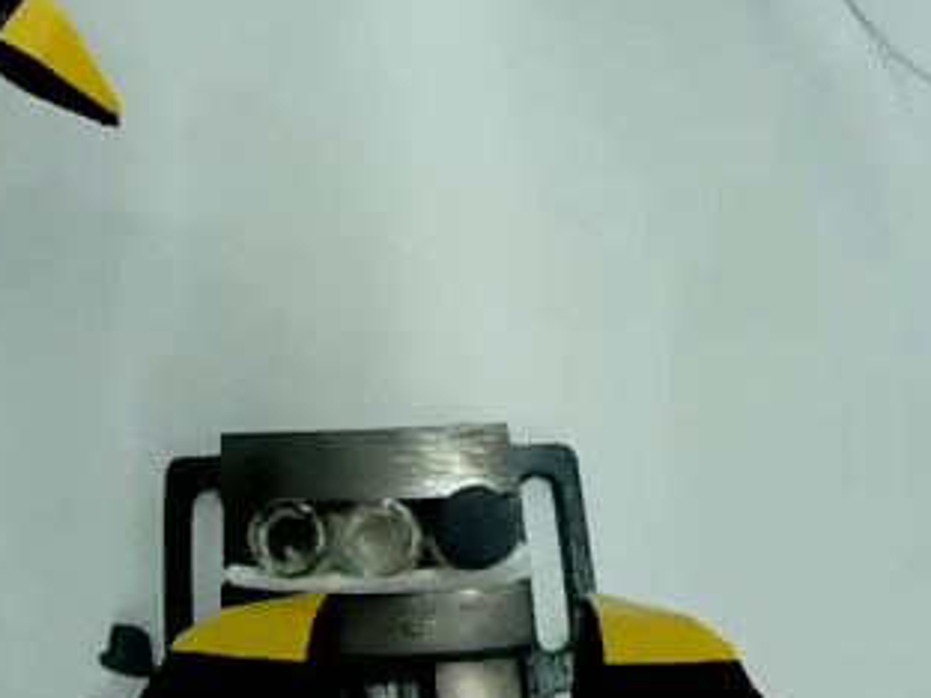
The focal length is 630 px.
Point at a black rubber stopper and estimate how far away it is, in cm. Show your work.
Location: (475, 526)
Endpoints: (428, 527), (517, 527)
Size in pixels = 517 − 428 = 89 px
True size ≈ 2.0 cm
Depth = focal length × true size ÷ size in pixels = 630 × 2.0 ÷ 89 = 14.2 cm
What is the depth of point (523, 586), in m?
0.147
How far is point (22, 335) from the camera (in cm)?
21.1
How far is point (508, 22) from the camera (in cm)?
31.7
